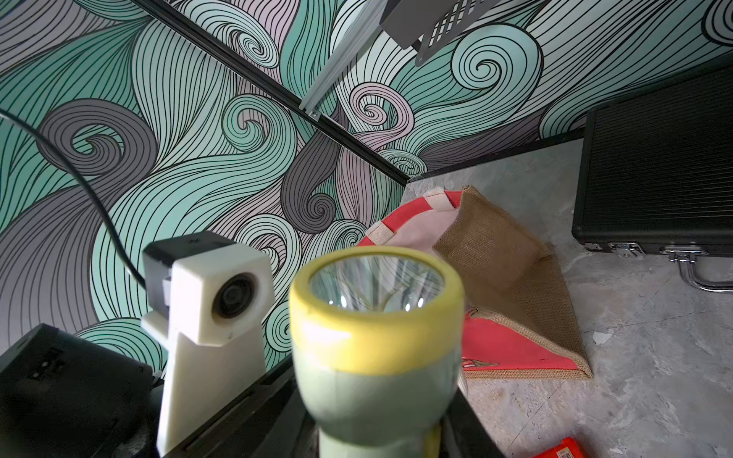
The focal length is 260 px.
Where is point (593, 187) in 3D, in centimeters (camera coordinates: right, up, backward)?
(31.0, 5.1, -36.3)

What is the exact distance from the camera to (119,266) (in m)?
0.539

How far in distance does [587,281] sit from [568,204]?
0.126 m

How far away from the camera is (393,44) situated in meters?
0.495

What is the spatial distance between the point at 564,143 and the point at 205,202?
0.771 m

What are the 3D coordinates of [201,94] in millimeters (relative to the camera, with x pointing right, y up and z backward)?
(-396, 284, -591)

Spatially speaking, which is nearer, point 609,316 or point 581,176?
point 609,316

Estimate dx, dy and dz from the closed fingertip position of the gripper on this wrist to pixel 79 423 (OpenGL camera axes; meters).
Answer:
(-0.147, -0.041, -0.033)

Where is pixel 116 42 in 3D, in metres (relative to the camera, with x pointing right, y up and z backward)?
(-0.509, 0.339, -0.508)

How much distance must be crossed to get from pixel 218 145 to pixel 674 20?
80.1 centimetres

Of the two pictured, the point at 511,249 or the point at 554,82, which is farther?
the point at 554,82

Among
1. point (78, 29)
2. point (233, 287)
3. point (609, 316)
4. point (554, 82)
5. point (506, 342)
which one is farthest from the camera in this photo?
point (78, 29)

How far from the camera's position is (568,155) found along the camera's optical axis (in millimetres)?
466

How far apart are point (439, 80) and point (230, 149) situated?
506mm

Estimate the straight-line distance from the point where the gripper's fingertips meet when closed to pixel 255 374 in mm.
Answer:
81

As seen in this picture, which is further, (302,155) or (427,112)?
(302,155)

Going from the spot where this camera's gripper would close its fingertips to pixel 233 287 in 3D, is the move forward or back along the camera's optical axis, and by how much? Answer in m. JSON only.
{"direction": "forward", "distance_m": 0.022}

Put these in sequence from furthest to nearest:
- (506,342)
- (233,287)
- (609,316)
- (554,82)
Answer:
(554,82)
(609,316)
(506,342)
(233,287)

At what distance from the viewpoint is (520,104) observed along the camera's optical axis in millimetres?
502

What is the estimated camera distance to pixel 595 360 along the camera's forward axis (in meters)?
0.332

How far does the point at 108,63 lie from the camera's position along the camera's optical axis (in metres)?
0.504

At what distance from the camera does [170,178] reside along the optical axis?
56.7cm

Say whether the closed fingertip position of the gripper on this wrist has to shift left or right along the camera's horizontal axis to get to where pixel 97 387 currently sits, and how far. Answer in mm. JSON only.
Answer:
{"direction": "left", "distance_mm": 145}

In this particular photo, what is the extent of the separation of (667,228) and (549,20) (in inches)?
11.74

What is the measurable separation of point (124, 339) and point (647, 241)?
0.912 m

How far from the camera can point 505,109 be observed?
0.526m

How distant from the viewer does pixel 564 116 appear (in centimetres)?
48.4
